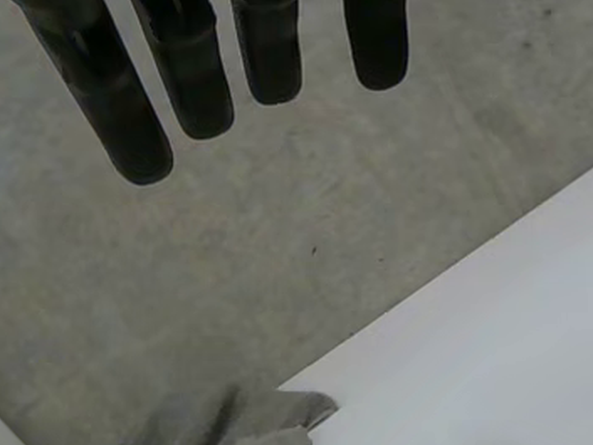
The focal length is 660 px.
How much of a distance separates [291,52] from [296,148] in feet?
1.771

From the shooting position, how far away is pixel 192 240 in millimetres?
695

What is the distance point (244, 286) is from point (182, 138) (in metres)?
0.160

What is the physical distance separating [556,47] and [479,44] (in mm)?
86

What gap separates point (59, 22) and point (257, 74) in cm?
5.2

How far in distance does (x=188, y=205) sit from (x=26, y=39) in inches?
8.25

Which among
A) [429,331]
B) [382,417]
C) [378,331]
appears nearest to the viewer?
[382,417]

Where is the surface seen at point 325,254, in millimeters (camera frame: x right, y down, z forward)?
(31, 34, 702)

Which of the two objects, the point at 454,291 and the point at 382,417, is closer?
the point at 382,417

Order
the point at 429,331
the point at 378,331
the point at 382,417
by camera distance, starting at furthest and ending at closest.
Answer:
1. the point at 378,331
2. the point at 429,331
3. the point at 382,417

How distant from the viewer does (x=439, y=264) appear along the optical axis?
27.88 inches

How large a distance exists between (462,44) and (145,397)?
0.497 meters

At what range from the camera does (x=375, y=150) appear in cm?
69.5

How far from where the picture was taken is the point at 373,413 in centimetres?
47.9

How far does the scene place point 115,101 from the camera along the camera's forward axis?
0.419ft

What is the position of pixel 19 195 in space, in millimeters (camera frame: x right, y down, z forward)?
(-265, -24, 684)

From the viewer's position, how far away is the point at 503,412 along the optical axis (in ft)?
1.201

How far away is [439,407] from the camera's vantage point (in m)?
0.423

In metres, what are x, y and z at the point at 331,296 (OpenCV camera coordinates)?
(0.038, 0.080, 0.706)

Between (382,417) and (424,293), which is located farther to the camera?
(424,293)

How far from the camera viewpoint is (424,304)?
2.110ft

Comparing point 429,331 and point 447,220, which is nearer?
point 429,331

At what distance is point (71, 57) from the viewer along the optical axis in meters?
0.120
